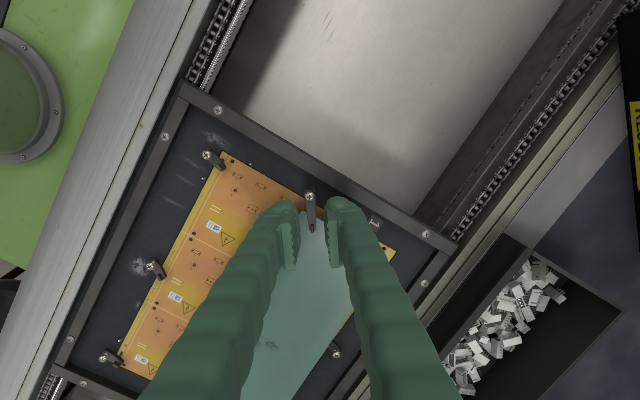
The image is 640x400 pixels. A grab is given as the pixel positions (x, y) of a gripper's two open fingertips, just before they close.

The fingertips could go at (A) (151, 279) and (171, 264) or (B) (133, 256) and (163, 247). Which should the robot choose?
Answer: A

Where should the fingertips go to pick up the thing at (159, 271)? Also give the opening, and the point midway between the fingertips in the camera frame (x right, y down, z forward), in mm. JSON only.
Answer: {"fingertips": [[141, 274], [172, 262]], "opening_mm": 31, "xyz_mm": [-142, 60, 277]}

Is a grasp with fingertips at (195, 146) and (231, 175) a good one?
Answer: Yes

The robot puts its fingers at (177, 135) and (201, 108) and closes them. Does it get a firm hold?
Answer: No

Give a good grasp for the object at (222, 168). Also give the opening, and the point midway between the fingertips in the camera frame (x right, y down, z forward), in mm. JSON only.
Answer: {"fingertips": [[194, 142], [233, 178]], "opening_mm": 41, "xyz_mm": [-84, -31, 253]}

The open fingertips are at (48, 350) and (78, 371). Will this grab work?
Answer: No

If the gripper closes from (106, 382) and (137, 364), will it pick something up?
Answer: No

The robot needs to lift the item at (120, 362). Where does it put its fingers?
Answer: [[101, 366], [123, 348]]

